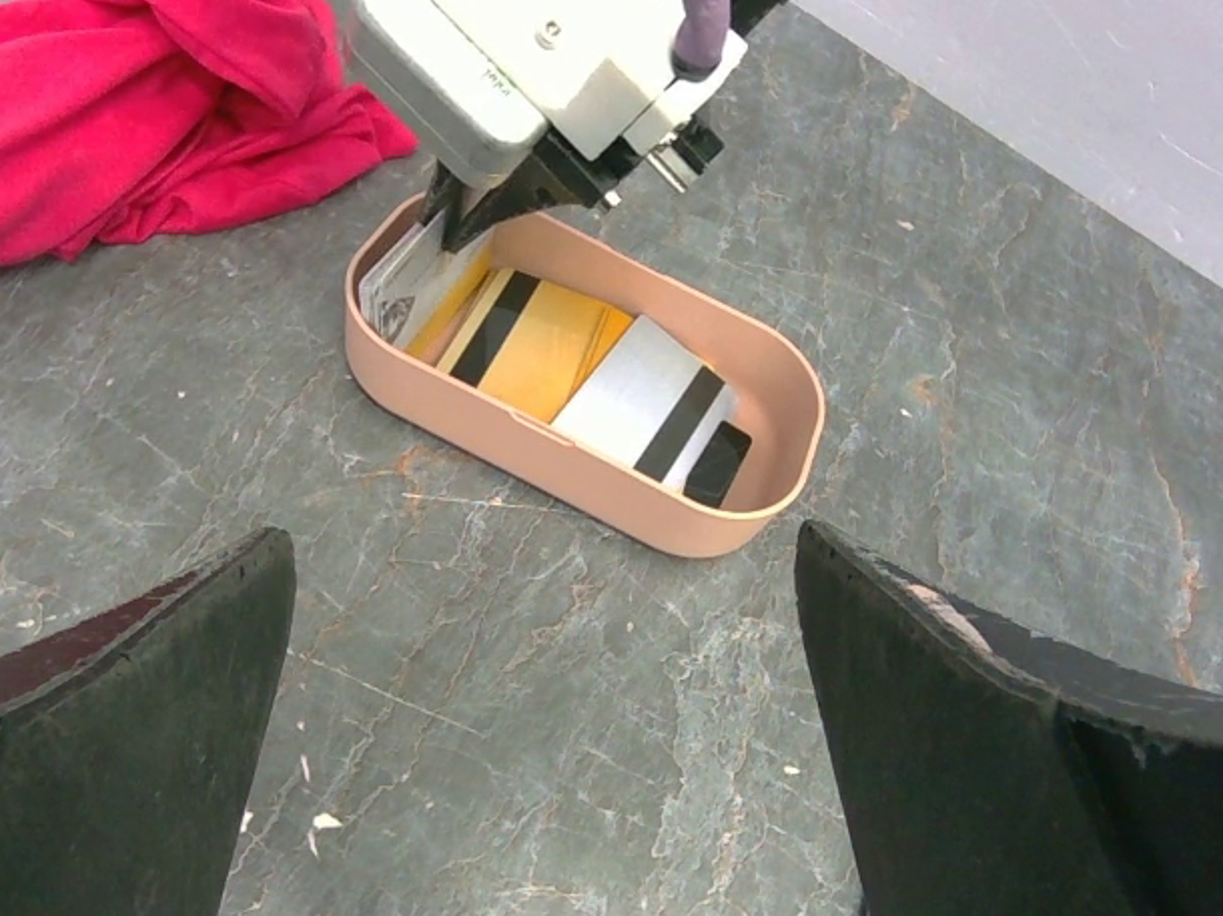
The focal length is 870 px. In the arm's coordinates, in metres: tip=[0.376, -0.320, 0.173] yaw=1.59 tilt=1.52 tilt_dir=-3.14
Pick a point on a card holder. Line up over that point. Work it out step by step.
Card holder: pixel (690, 530)
Spot straight below the gripper: (447, 787)
Error right in the image ≈ 0.080 m
Error up in the image ≈ 0.084 m
Image right, in the arm's axes = (cos(yaw), sin(yaw)) = (cos(1.59), sin(1.59)) = (-0.019, 1.000)
Image up, in the arm's axes = (-sin(yaw), cos(yaw)) = (-1.000, -0.019)
Move = error right × image right + error up × image up = 0.080 × (-0.019, 1.000) + 0.084 × (-1.000, -0.019) = (-0.086, 0.078) m
Goal = tip + move = (0.376, -0.320) + (-0.086, 0.078) = (0.290, -0.242) m
Length of the move = √((-0.086)² + 0.078²) = 0.116 m
Already lined up (within 0.02 m)? 0.116 ≥ 0.02, so no
